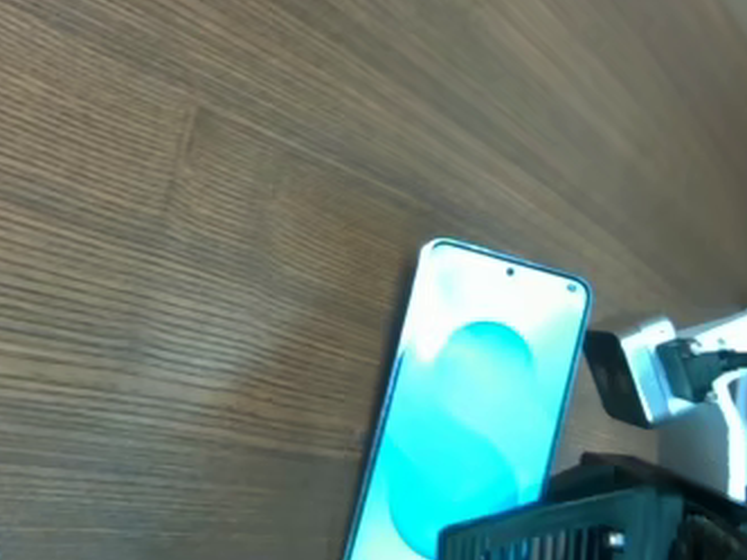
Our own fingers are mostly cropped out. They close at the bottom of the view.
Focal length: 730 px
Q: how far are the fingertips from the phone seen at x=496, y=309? 0.200 metres
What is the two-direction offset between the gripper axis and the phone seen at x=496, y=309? right: 0.059 metres, down: 0.057 metres
